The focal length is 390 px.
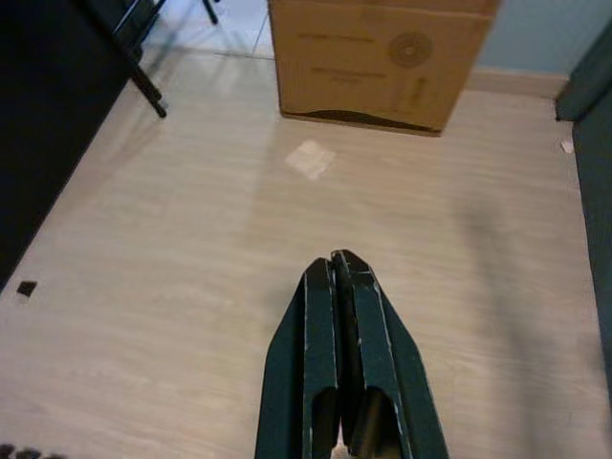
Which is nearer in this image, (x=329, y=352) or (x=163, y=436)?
(x=329, y=352)

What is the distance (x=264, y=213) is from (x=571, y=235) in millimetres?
686

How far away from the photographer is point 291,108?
3.216 feet

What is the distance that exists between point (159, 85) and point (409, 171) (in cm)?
72.4

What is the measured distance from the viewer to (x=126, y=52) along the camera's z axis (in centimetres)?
86.0

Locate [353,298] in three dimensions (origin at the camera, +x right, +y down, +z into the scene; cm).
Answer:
(0.9, 1.4, 8.0)

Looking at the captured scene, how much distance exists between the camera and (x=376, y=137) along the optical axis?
98.6cm

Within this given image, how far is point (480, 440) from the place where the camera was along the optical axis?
693mm

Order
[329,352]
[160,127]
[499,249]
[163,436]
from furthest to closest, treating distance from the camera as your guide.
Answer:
[160,127], [499,249], [163,436], [329,352]

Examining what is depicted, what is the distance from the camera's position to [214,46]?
3.779 feet

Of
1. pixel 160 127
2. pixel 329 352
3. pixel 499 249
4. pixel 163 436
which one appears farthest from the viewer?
pixel 160 127

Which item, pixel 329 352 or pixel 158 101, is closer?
pixel 329 352

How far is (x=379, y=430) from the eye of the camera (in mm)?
68

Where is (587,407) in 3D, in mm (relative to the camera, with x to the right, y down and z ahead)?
(505, 323, 705)

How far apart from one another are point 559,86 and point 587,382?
72.1 centimetres

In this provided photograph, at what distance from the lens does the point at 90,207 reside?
3.019 ft

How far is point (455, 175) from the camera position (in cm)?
92.7

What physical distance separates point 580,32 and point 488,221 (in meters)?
0.486

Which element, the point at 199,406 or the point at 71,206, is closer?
the point at 199,406

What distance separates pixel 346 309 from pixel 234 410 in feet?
2.387

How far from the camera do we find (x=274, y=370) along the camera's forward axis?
7.2 centimetres

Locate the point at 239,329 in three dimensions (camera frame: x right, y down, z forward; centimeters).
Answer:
(-14.0, 20.2, 78.9)

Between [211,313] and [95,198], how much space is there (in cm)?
41.7
